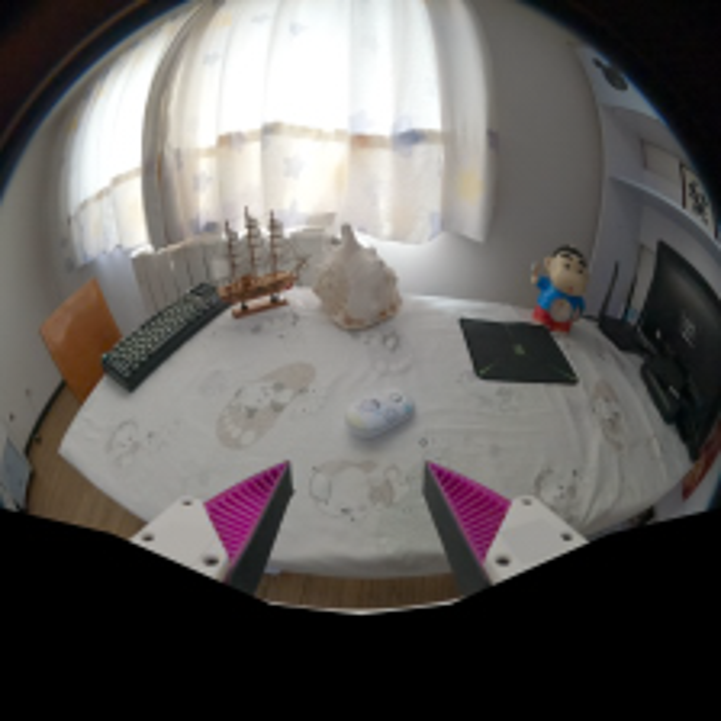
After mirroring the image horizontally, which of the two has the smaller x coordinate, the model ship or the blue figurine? the blue figurine
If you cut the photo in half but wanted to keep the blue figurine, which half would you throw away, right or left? left
